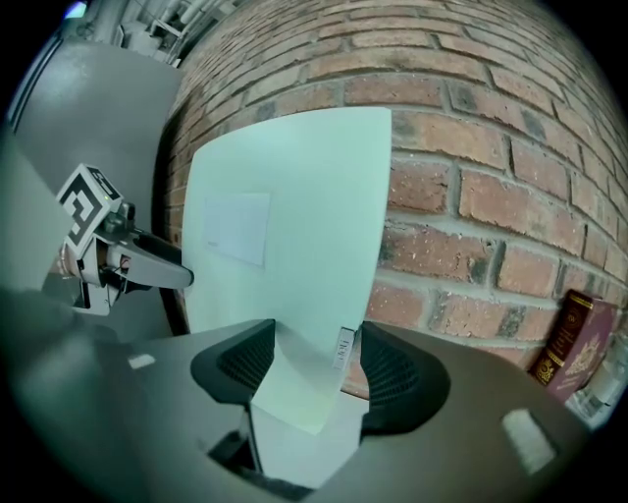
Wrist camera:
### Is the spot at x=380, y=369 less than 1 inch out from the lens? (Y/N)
N

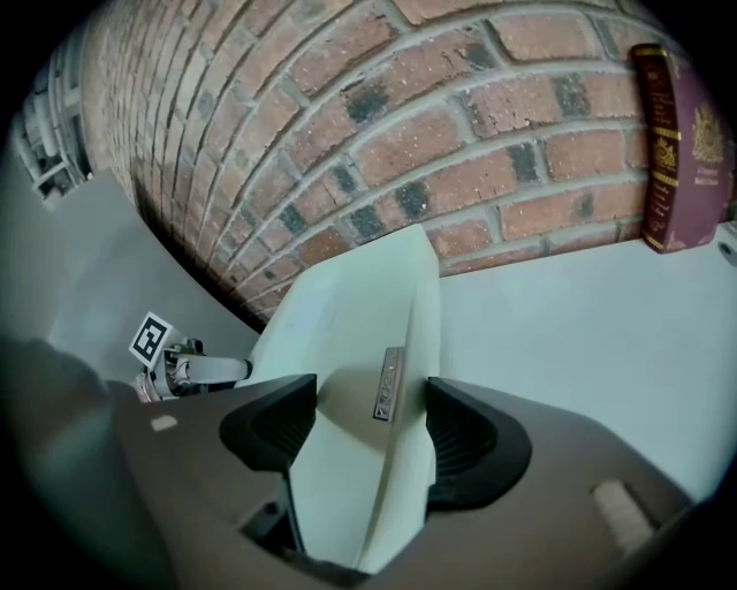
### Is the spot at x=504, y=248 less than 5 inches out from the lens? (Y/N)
N

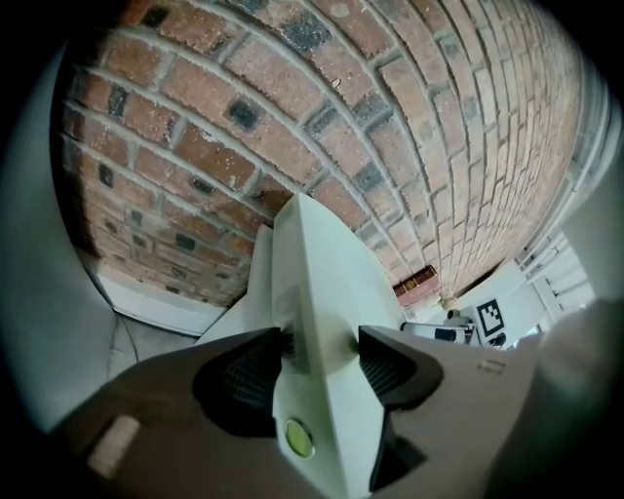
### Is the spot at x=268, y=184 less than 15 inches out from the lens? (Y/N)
Y

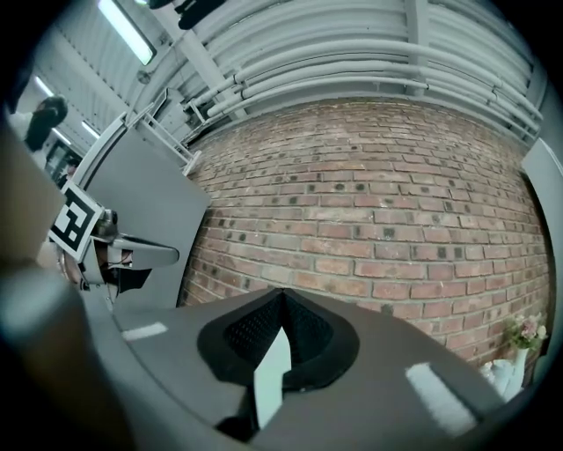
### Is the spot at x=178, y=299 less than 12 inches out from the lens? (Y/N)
N

